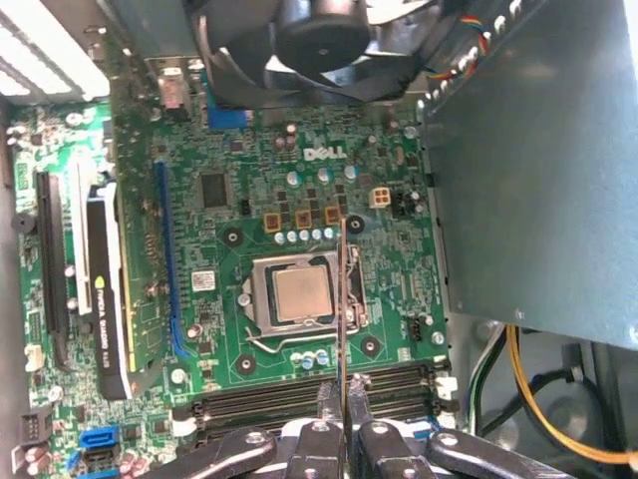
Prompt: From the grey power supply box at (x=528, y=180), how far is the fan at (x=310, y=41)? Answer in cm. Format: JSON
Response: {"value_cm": 10.8}

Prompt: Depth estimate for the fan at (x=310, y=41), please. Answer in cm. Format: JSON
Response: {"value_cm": 14.3}

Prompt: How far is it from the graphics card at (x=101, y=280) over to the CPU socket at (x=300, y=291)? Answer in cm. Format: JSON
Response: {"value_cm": 10.8}

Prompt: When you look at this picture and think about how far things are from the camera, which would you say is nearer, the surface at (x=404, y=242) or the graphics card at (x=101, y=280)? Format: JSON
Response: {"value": "graphics card at (x=101, y=280)"}

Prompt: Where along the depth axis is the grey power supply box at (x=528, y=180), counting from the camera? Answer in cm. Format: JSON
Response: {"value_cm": 17.0}

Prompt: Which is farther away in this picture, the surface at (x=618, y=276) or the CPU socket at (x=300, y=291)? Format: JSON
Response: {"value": "CPU socket at (x=300, y=291)"}

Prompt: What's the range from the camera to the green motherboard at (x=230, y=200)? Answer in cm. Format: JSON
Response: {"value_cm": 23.8}

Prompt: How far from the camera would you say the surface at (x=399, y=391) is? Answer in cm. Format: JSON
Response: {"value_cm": 23.5}

